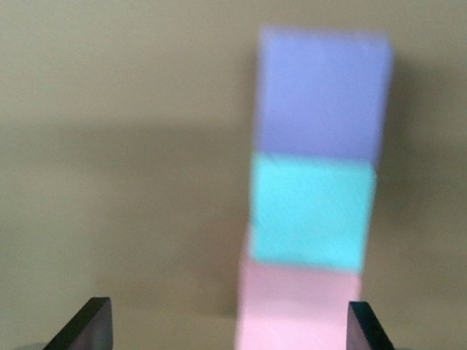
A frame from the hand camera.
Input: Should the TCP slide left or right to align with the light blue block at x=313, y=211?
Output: right
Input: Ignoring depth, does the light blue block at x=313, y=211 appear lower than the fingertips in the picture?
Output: no
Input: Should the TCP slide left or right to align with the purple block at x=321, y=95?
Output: right
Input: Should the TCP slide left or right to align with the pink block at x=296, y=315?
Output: right
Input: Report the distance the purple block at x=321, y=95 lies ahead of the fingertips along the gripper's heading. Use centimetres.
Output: 3.6 centimetres
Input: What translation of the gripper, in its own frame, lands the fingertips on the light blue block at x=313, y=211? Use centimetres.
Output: right: 4.0 centimetres, up: 3.7 centimetres, forward: 4.5 centimetres
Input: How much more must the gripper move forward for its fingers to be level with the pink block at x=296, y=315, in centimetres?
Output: 5.8 centimetres
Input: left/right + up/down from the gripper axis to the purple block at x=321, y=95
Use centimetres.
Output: right: 4.2 centimetres, up: 9.5 centimetres
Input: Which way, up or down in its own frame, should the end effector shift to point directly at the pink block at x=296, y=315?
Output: down
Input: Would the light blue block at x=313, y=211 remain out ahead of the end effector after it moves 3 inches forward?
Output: no
